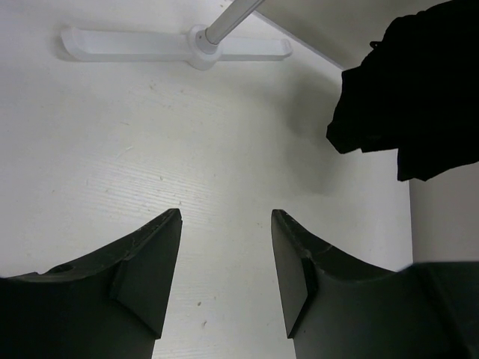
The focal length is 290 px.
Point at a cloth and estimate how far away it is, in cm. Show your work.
Location: (409, 100)
Edges: (402, 17), (402, 180)
Apparent size = 180 - 17 = 163 px
True size ≈ 23.1 cm
Distance from the camera = focal length * true size / apparent size = 290 * 23.1 / 163 = 41.1 cm
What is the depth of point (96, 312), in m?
0.062
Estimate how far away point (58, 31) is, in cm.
33.9
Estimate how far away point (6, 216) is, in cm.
28.9
